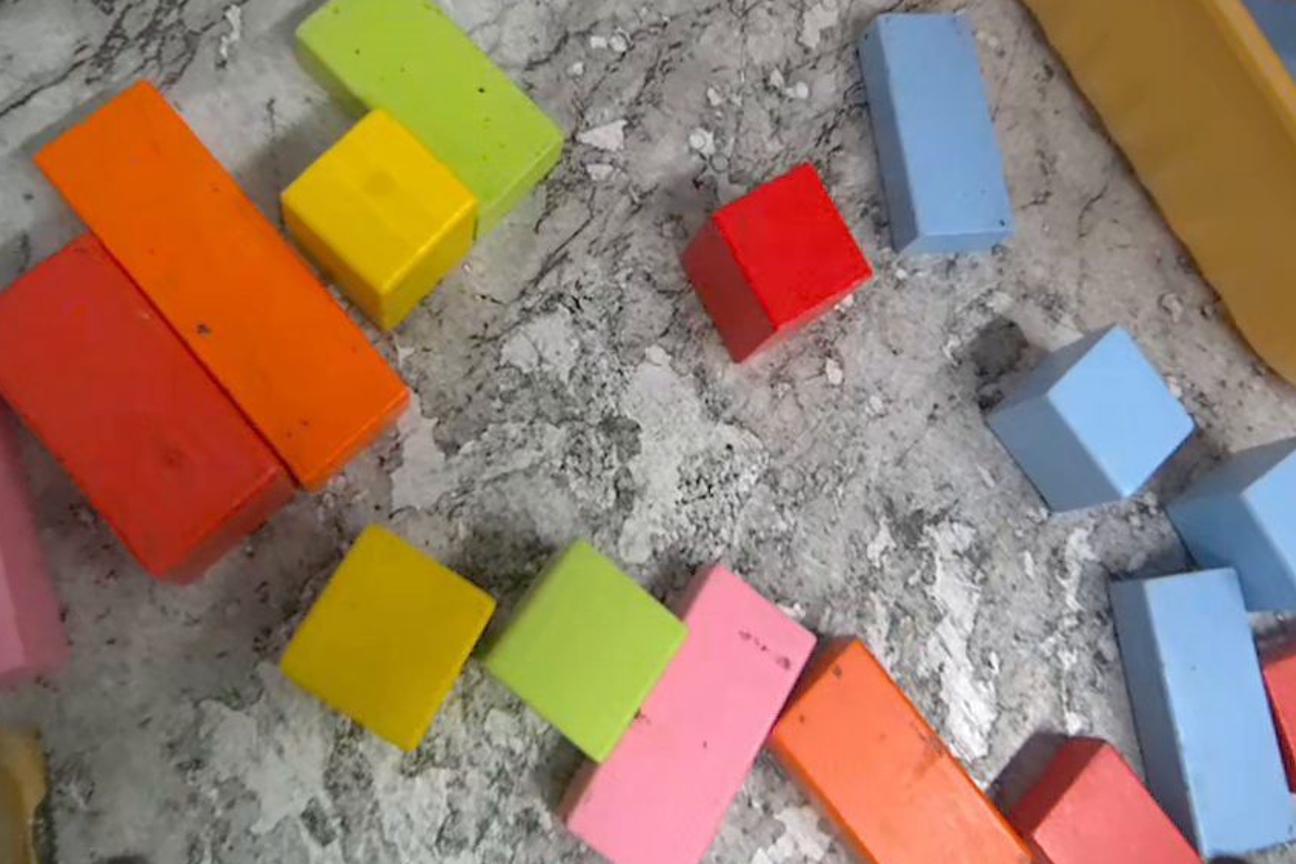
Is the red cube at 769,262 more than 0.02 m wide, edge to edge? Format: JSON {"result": true}
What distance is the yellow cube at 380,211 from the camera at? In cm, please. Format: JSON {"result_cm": 21.2}
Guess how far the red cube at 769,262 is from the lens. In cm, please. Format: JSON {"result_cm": 22.9}
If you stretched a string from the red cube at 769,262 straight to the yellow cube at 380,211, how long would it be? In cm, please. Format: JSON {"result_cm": 8.4}
